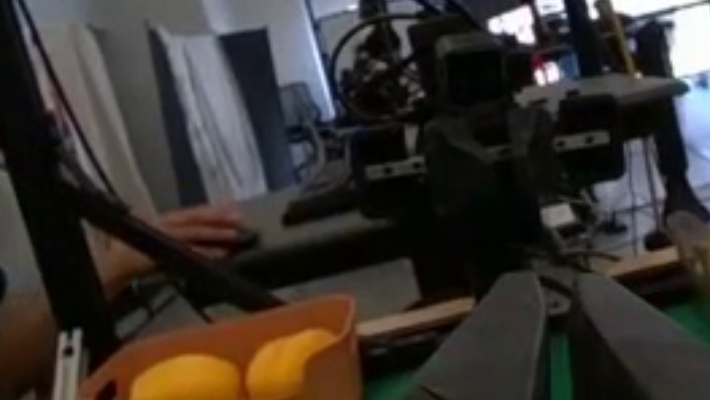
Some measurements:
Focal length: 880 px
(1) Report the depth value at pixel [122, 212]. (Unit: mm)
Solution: 770 mm.
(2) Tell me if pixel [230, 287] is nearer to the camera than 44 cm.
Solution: No.
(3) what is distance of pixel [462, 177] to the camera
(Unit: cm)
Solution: 57.7 cm.
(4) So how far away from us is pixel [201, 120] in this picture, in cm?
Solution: 477.0 cm.
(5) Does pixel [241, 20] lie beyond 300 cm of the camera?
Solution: Yes.
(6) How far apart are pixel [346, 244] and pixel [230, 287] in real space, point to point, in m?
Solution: 0.384 m.
